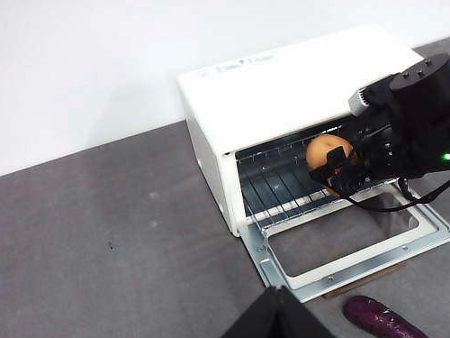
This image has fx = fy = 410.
From the camera's view, is my hand to the left of the eggplant? (Y/N) Y
In this photo, is the potato on the right or the left side of the gripper? right
The direction from the potato to the eggplant in the image: down or up? down
Moving 20 cm along the pointing direction, do the gripper's fingertips undershoot the eggplant? (Y/N) Y
